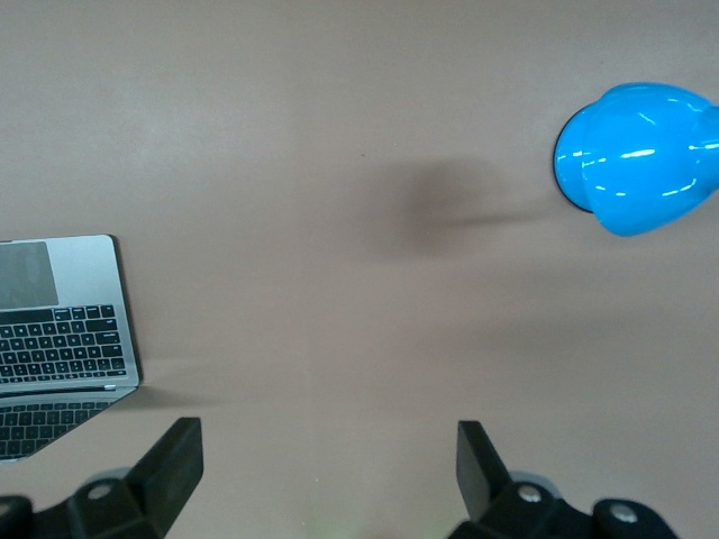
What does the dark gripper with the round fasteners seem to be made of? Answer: It seems to be made of black plastic or metal parts held together with metal screws.
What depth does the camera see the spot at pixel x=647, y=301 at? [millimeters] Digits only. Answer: 586
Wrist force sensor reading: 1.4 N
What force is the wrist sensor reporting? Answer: The wrist sensor is reporting 1.4 N.
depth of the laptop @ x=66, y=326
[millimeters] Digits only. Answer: 572
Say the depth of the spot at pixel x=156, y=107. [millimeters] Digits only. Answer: 529
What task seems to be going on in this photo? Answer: The gripper's jaws are open and empty above the surface, perhaps before reaching for something, but the exact task isn't clear.
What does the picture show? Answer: A mostly bare, pale surface is seen from above, with part of an open laptop on the left, a glossy blue rounded object at the upper right, and two dark gripper fingers at the bottom.
